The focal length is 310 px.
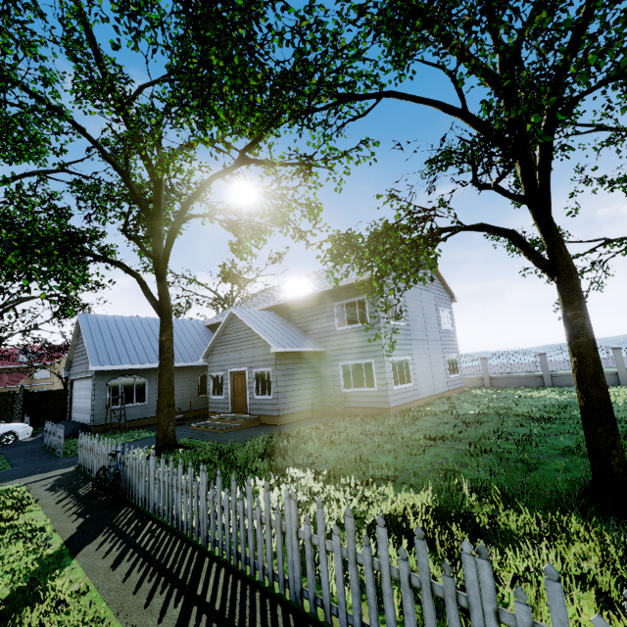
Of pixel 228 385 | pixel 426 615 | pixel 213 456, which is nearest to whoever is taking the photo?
pixel 426 615

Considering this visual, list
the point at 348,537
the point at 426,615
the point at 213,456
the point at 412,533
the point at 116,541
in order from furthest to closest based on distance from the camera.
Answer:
the point at 213,456 → the point at 116,541 → the point at 412,533 → the point at 348,537 → the point at 426,615

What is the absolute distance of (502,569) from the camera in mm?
3461

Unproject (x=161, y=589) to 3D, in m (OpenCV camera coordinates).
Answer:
(-1.86, 3.37, 3.83)

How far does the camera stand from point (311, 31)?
620cm

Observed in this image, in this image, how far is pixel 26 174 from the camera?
14.1 meters

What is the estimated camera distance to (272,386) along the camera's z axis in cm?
1423

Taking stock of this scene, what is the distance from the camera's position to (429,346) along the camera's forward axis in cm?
1778

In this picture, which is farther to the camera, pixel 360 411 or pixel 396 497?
pixel 360 411

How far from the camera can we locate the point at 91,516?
6125mm

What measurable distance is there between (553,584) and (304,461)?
6594mm

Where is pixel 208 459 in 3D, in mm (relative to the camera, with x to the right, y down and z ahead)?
(-3047, 4238, 9070)

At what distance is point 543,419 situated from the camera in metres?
10.5

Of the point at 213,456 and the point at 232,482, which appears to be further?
the point at 213,456

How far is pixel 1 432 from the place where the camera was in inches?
590

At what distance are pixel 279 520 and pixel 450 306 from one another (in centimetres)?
2054

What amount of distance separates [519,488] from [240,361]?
12960 mm

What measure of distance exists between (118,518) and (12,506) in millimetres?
3235

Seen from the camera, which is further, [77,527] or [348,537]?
[77,527]

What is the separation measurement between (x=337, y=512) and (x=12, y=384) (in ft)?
191

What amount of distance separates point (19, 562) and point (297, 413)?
1063 centimetres

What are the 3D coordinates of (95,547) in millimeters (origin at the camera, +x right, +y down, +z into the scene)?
(-3447, 3695, 4957)

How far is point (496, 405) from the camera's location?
1408cm
